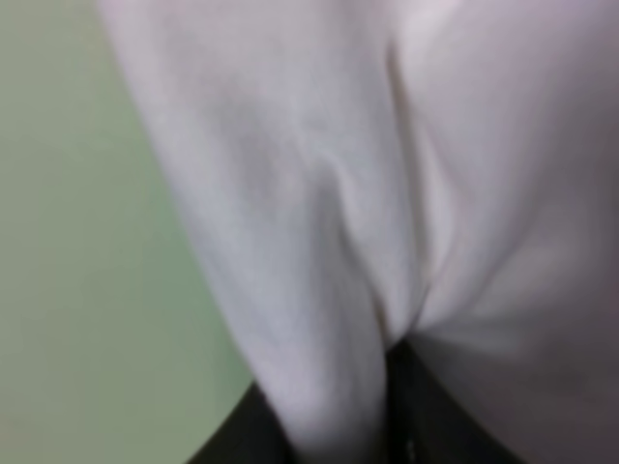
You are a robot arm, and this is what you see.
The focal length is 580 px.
Point (389, 122) is how far from the camera (metres)?
0.116 meters

Work out how far point (7, 62) is from the camera's viewpoint. [metres]
0.150 meters

What is the depth value of point (183, 64) (metres)?
0.116 meters

Work out how far point (525, 85) is from the camera's viewpoint. [metres]
0.116 meters

Tell me how far into the scene point (298, 122) sits, measured from the camera. [metres]
0.116 meters

0.09 meters: is point (167, 33) farther than that from the camera?
Yes

